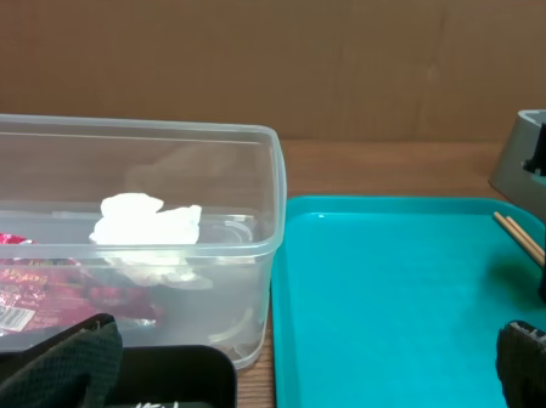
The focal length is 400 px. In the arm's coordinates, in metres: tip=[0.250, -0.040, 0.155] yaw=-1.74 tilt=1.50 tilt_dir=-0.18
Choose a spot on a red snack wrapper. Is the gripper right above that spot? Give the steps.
Red snack wrapper: at (33, 298)
Where the gripper would land: below the picture
Gap right in the picture ≈ -0.150 m
Gap up in the picture ≈ 0.100 m
Picture right, in the arm's axes = (cos(yaw), sin(yaw)) = (cos(-1.74), sin(-1.74)) = (-0.168, -0.986)
Picture up, in the arm's axes = (-sin(yaw), cos(yaw)) = (0.986, -0.168)
Move = gap right · picture right + gap up · picture up = -0.150 · (-0.168, -0.986) + 0.100 · (0.986, -0.168) = (0.124, 0.131) m
Goal = tip + move = (0.250, -0.040) + (0.124, 0.131) = (0.374, 0.091) m
Distance to move = √(0.124² + 0.131²) = 0.180 m
Lined up (within 0.02 m)? 0.180 ≥ 0.02, so no
